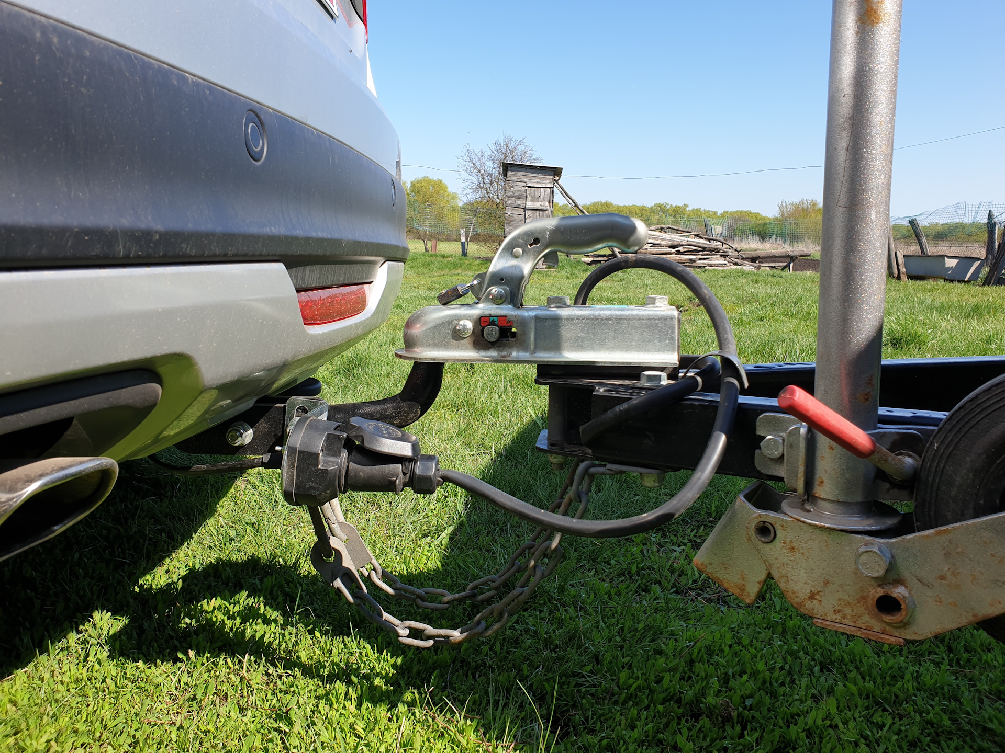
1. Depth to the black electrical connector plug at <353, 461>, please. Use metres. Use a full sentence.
The black electrical connector plug at <353, 461> is at a depth of 0.720 m.
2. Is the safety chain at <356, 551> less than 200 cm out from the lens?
Yes.
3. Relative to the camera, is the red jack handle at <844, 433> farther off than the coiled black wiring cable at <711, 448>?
No.
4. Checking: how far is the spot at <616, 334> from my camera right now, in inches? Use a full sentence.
In camera coordinates, the spot at <616, 334> has a depth of 30.2 in.
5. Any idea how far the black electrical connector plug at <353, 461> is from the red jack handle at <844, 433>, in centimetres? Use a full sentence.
Taking depth into account, the black electrical connector plug at <353, 461> and the red jack handle at <844, 433> are 39.1 cm apart.
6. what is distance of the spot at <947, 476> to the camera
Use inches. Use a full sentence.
The range from the camera to the spot at <947, 476> is 23.9 in.
